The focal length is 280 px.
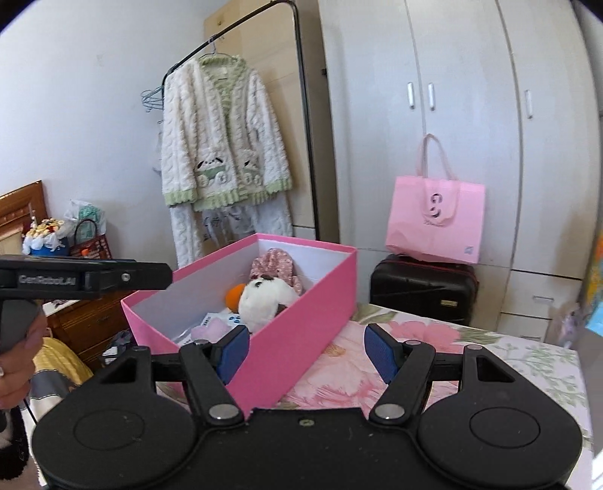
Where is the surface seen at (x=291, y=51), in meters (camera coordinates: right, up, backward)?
(-0.066, 0.983, -0.993)

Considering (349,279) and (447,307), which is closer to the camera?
(349,279)

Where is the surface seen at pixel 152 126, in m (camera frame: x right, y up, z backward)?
(-0.849, 0.787, -1.240)

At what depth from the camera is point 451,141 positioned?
77.5 centimetres

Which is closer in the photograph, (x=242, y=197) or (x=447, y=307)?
(x=447, y=307)

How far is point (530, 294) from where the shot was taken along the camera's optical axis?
0.81 metres

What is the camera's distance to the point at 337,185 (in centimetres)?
106.5

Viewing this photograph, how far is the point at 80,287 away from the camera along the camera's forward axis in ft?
0.36

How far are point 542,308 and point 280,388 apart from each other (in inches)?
41.75

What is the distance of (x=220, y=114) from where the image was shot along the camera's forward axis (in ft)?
3.06

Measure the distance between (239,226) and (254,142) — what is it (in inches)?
21.55

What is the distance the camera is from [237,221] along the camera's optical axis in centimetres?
148.6

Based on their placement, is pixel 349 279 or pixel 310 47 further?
pixel 310 47

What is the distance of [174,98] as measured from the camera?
0.81m

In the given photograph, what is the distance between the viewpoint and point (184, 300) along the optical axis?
0.40m

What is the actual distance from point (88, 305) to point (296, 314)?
108.6cm

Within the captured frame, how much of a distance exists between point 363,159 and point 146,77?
128.0cm

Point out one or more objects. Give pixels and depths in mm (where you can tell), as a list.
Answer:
- knitted cardigan (222, 143): 963 mm
- grey wardrobe (471, 113): 696 mm
- floral-covered table (505, 353)
- orange soft toy (236, 293)
- pink tote bag (435, 222): 804 mm
- pink patterned cloth (275, 266): 474 mm
